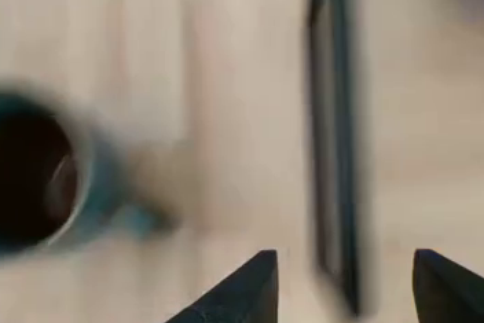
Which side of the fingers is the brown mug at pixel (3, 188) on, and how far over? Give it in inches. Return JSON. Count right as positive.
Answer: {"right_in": -8.0}
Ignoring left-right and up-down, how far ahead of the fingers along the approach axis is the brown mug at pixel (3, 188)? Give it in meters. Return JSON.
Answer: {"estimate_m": 0.164}
